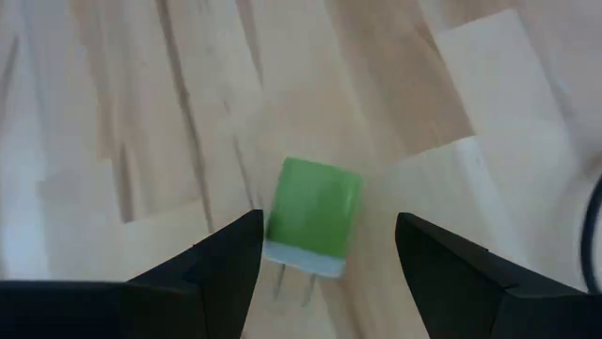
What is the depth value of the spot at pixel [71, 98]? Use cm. Depth: 16.2cm.
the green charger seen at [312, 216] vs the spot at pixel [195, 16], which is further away The more distant is the spot at pixel [195, 16].
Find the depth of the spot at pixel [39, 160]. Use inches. Around 6.2in.
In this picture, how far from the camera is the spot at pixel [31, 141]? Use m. Somewhere near 0.160m.
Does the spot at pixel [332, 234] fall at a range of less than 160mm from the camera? yes
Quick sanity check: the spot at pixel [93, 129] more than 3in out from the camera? yes
